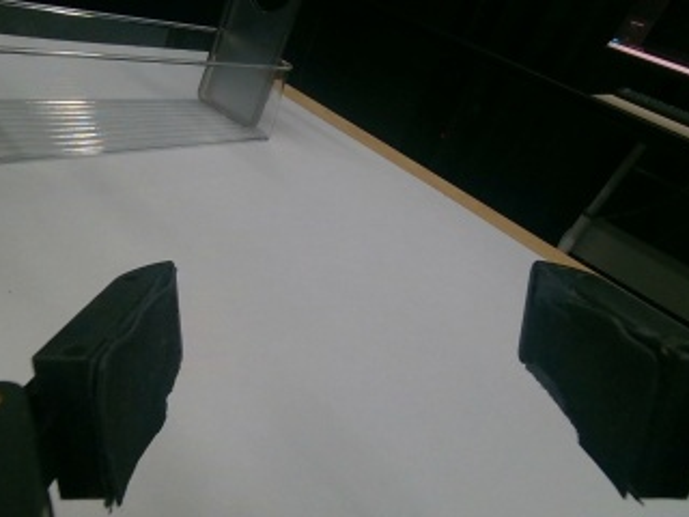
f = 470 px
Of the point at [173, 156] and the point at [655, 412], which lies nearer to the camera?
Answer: the point at [655, 412]
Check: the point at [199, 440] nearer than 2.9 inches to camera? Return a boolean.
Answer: false
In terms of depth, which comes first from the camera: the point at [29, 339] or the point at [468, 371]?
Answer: the point at [29, 339]
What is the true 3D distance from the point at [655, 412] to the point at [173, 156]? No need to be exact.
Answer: 14 inches
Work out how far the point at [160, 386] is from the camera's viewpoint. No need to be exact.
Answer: 3 inches
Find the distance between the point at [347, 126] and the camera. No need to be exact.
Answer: 26 inches
